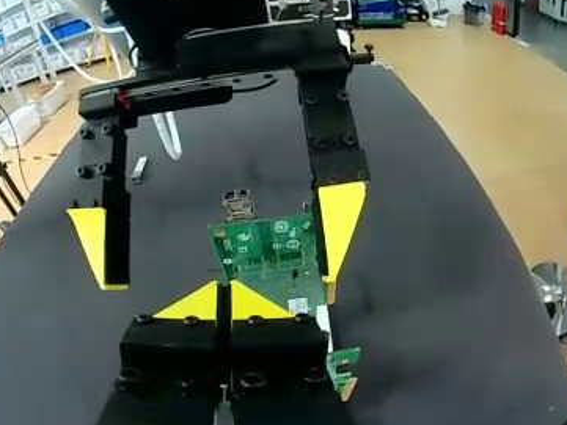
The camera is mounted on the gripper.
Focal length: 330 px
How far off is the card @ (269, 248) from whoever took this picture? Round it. roughly 18 centimetres
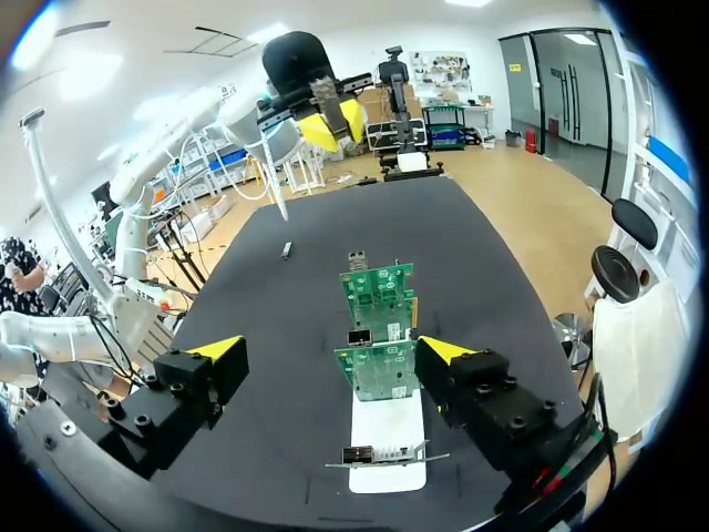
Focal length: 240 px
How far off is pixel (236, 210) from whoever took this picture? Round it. roughly 318 centimetres
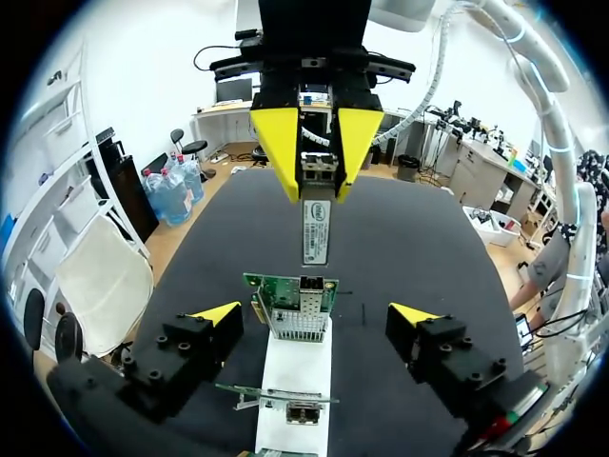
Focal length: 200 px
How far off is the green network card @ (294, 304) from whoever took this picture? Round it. roughly 15 centimetres
